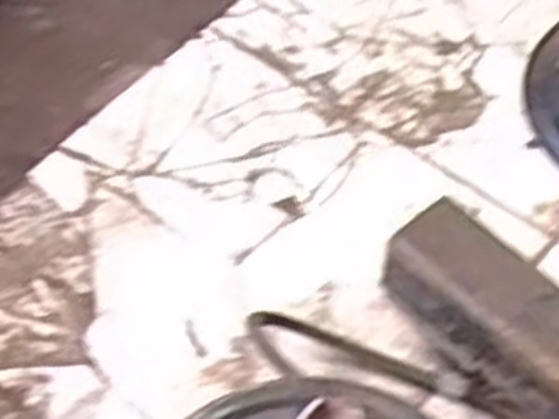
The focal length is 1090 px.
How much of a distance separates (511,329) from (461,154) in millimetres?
339

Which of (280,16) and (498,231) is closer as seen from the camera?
(498,231)

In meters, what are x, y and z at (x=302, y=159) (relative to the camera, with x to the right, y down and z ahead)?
(0.021, -0.044, 0.993)

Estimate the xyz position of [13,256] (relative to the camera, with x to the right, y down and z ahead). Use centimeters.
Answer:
(-21.8, 3.9, 92.3)

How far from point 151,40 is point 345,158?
221 mm

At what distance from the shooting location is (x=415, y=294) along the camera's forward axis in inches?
29.44

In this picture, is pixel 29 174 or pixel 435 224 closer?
pixel 435 224

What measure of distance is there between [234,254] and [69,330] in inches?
5.83

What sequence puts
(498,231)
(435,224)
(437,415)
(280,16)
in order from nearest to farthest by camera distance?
1. (435,224)
2. (437,415)
3. (498,231)
4. (280,16)

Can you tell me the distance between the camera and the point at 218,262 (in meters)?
0.920

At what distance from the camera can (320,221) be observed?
94.6 cm

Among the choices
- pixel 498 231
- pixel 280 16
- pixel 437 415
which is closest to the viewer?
pixel 437 415

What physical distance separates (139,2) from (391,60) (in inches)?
9.93

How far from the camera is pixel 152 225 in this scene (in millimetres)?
956

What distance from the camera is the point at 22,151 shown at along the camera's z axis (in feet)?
3.240

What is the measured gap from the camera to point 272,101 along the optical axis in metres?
1.034

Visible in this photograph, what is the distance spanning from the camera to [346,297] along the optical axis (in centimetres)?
90.5

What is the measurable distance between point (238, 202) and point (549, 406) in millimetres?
364

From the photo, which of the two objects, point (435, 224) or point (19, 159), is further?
point (19, 159)

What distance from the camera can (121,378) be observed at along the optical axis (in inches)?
33.50

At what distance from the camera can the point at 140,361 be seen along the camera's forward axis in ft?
2.820

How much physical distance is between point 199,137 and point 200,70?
0.249 ft

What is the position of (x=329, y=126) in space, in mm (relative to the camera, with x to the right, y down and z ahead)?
(46, -77, 1023)
